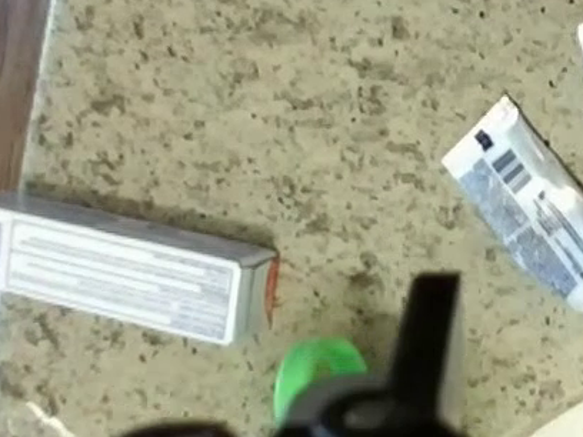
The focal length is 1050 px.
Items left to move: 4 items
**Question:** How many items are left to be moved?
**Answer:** There are 4 items left to be moved.

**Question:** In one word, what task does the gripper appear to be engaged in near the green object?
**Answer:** Grasping

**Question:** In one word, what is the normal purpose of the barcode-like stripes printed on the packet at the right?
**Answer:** Scanning

**Question:** is the counter at x=306, y=47 closer than 30 inches to the camera
**Answer:** yep

**Question:** Tell me the distance from the viewpoint to the point at x=457, y=79. Roughly is fine. Don't use digits.
**Answer:** sixteen inches

**Question:** Would you say the point at x=540, y=210 lies more than 9 inches from where the camera is?
**Answer:** yep

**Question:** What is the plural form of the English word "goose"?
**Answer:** The plural form of "goose" is "geese".

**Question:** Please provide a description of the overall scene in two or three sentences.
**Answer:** A speckled beige and brown surface is viewed from above, with a long white and grey box lying on the left and a white and blue printed packet on the right. A bright green object is near the bottom, partly hidden by a blurry dark gripper. A strip of dark brown is visible in the upper left corner.

